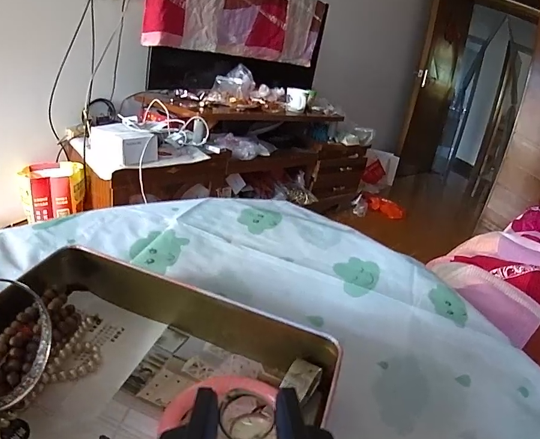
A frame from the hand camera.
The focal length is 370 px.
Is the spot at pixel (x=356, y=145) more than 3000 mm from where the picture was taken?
No

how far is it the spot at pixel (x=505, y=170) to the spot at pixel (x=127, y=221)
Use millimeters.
2969

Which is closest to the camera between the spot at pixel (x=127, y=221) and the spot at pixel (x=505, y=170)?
spot at pixel (x=127, y=221)

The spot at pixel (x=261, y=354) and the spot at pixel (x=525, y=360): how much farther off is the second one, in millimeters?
40

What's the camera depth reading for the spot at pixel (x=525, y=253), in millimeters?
696

